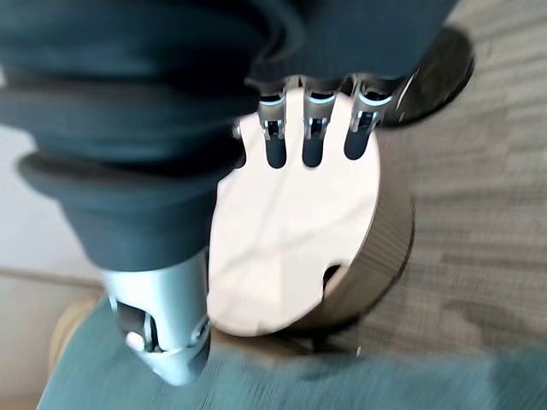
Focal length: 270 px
Prompt: The spot at (483, 368) to the spot at (290, 294), how far (mm)? Just the number.
Response: 384

Prompt: How far is the spot at (290, 294) from where the picture was taken (mm)? Just the number.
Response: 469

Prompt: Estimate the distance between the camera and the spot at (327, 228). Answer in mm. Just the number.
Response: 461

Prompt: Could you estimate how far the spot at (483, 368) is from the camera (mm)? Just the number.
Response: 94

Prompt: How far back from the lens is the spot at (429, 58) (mm)? Just the number.
Response: 710

Prompt: Checking: how far is the spot at (429, 58) from the spot at (496, 195) (mm)? Just the number.
Response: 404

Prompt: From the spot at (326, 65), how far is the spot at (327, 228) (mm)? Just the number.
Response: 402

